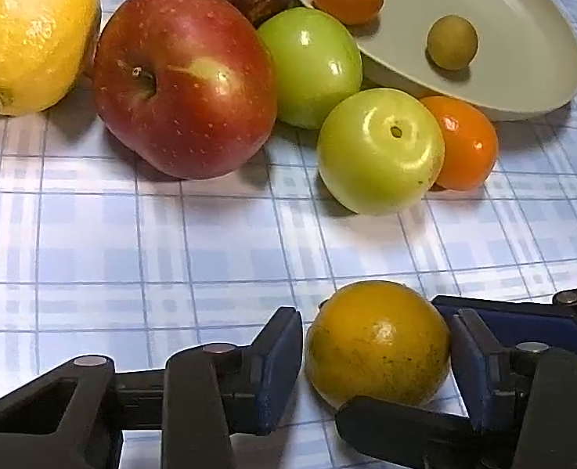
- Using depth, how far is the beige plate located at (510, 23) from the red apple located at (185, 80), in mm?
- Estimated: 248 mm.
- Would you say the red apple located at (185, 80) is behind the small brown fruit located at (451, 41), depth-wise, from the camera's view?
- no
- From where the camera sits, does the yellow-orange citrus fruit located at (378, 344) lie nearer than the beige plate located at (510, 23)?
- yes
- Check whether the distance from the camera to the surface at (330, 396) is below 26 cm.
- yes
